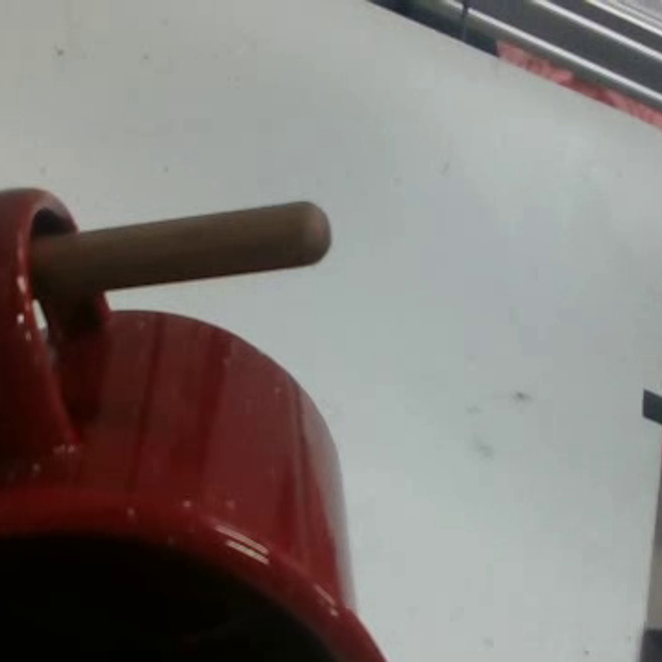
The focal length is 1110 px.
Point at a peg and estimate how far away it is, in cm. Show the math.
Position in the image: (191, 245)
Edge pixels: (32, 273), (330, 231)
Span in the image = sqrt((330 - 32)**2 + (273 - 231)**2) = 301 px
Real span ~ 4.4 cm
Depth = focal length * real span / span in the image = 1110 * 4.4 / 301 = 16.2 cm
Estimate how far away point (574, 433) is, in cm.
55.1
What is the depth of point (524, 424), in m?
0.545
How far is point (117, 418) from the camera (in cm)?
17.1
